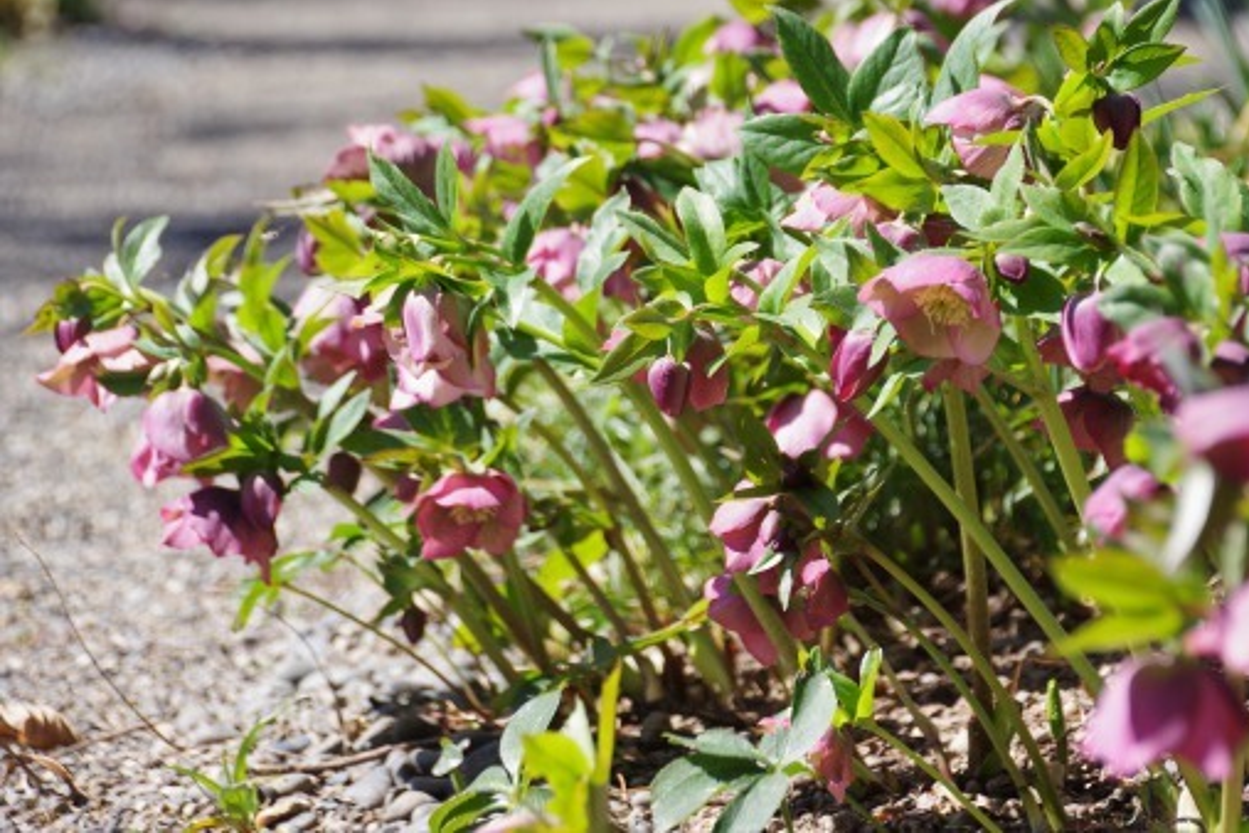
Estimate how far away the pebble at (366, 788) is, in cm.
164.2
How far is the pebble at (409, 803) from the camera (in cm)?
162.0
